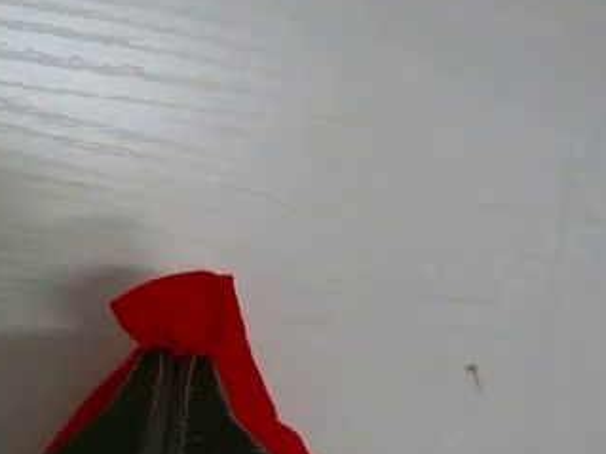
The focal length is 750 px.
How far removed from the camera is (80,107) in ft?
0.555

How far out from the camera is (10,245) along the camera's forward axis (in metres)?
0.165

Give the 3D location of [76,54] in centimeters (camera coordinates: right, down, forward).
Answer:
(-5.1, -3.9, 16.7)

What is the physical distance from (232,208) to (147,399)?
85mm

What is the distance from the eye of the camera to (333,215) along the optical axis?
0.664 feet

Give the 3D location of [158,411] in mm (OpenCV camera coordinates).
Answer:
(-21, 27, 105)

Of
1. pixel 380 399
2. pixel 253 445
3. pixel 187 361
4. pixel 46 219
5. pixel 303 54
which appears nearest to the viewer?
pixel 253 445

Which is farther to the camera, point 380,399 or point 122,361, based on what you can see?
point 380,399

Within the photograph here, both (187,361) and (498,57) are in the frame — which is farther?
(498,57)

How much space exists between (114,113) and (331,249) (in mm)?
68

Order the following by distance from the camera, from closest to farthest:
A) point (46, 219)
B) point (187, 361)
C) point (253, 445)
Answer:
point (253, 445) < point (187, 361) < point (46, 219)

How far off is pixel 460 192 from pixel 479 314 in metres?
0.038

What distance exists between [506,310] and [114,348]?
12.0 centimetres

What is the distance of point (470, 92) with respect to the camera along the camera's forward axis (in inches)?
8.55

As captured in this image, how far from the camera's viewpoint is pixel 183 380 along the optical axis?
12.2cm

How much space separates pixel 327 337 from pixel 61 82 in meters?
0.096

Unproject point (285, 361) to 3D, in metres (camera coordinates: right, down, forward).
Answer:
(-0.005, 0.037, 0.201)

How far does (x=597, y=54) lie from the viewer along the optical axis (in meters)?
0.235

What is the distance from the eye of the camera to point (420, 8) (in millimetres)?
207

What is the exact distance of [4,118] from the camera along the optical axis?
0.162 metres

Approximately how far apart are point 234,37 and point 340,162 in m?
0.043

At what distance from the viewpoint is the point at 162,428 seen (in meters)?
0.098

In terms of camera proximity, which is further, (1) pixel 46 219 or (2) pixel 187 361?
(1) pixel 46 219
